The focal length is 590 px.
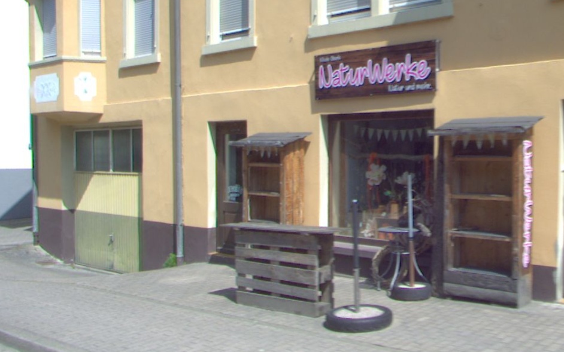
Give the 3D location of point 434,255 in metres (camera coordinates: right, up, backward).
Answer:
(1.72, -0.87, -6.46)

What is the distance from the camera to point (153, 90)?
37.1 ft

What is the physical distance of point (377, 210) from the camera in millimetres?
8055

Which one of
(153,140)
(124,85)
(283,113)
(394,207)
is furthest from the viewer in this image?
(124,85)

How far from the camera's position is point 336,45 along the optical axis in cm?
803

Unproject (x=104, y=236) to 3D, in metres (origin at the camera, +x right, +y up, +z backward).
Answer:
(-3.62, -1.22, -13.21)

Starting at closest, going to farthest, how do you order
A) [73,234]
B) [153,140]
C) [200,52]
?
[200,52], [153,140], [73,234]

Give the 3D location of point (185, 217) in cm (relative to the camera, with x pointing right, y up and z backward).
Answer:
(-160, -68, -1061)

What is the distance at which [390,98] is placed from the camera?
7363 mm

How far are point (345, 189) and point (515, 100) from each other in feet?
11.0

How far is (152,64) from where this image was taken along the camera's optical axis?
1132 cm

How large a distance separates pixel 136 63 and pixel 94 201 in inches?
133

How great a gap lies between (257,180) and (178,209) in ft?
7.82

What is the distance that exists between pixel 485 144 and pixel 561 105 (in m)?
0.91

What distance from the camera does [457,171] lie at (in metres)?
6.43

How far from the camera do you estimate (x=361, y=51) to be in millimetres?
7690

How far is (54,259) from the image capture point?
13.9 metres

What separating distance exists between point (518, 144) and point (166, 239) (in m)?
7.16

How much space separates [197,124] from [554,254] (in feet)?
21.1

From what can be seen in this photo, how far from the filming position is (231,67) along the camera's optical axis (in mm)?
9697

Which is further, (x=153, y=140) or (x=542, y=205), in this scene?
(x=153, y=140)

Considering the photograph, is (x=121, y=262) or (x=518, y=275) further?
(x=121, y=262)

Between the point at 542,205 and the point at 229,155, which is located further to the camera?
the point at 229,155
